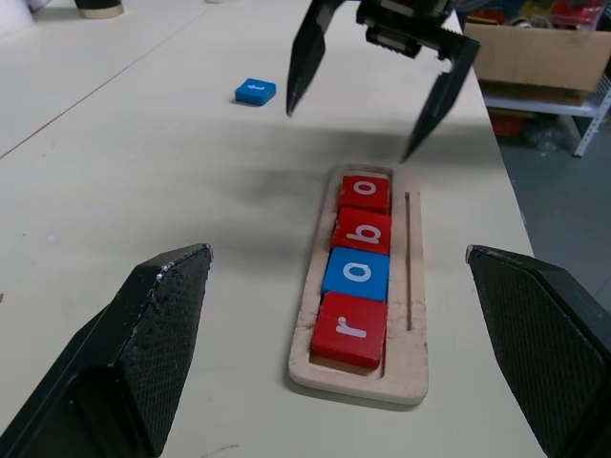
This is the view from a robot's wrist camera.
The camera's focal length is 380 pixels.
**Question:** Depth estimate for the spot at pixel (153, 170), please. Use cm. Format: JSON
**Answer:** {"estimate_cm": 30.0}

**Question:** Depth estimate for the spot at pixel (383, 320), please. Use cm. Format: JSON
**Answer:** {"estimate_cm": 18.7}

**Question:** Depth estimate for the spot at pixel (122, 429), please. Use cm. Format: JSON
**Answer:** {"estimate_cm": 6.1}

